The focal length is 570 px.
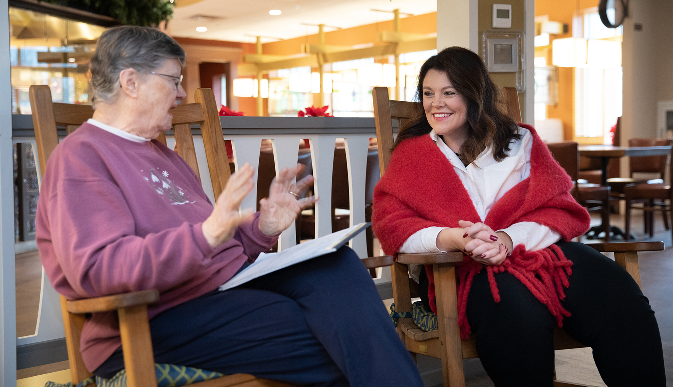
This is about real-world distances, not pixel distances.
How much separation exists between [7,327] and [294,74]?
9278 mm

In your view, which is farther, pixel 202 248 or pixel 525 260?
pixel 525 260

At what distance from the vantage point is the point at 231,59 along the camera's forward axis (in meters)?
12.2

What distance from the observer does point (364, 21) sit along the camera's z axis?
33.8 ft

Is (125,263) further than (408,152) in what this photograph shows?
No

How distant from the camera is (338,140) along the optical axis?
4.24m

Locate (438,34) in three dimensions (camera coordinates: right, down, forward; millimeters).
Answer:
(533, -826, 2947)

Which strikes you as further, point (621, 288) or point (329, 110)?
point (329, 110)

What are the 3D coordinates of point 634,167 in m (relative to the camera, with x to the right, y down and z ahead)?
(3.18, -0.28, 6.04)

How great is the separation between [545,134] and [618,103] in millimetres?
1180

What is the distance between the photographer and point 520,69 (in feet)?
9.63

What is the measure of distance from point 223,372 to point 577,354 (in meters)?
1.84

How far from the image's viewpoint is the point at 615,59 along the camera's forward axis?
290 inches

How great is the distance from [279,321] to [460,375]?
546 millimetres

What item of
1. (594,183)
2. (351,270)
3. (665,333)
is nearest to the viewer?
(351,270)

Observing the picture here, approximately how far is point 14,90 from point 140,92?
16.1 feet

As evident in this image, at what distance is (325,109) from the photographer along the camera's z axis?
3.30 meters

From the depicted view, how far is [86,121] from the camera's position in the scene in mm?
1244

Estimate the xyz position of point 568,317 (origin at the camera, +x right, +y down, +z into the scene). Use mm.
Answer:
(594, 316, 1452)

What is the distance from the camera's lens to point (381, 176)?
182 centimetres

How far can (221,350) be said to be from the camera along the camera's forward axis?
116 centimetres

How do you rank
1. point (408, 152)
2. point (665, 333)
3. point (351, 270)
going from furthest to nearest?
1. point (665, 333)
2. point (408, 152)
3. point (351, 270)

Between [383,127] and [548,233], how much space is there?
2.00ft
